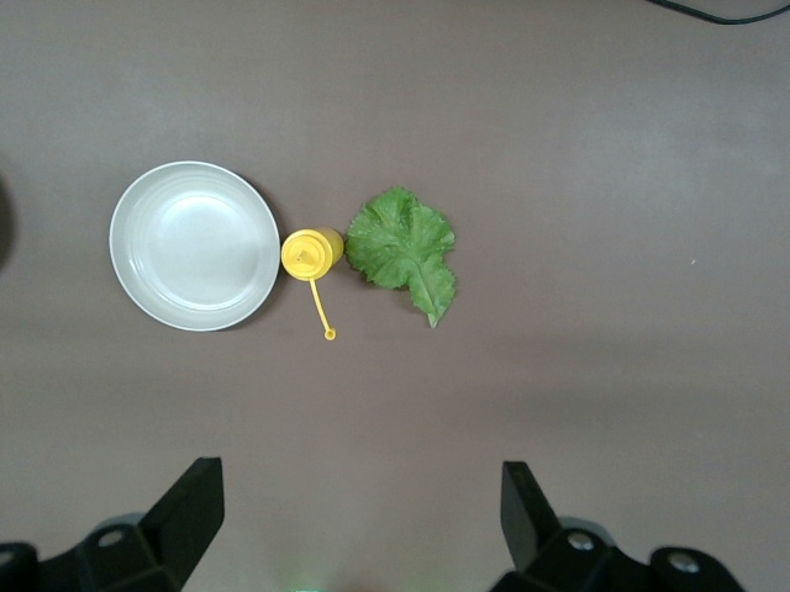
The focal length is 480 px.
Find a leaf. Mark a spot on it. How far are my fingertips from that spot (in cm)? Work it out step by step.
Where the fingertips would meet: pixel (366, 471), depth: about 16.4 cm
Leaf: pixel (399, 241), depth: about 57.0 cm
Forward = object depth - fingertip depth = 57.0 - 16.4 = 40.6 cm
Right of the fingertips: about 1.2 cm
Down from the fingertips: about -12.7 cm
Distance = sqrt(forward^2 + right^2 + down^2) = sqrt(40.6^2 + 1.2^2 + (-12.7)^2) = 42.6 cm
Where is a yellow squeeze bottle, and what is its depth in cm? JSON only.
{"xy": [314, 249], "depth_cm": 42.9}
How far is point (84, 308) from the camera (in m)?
0.59
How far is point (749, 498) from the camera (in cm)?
65.2
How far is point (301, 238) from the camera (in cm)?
43.2
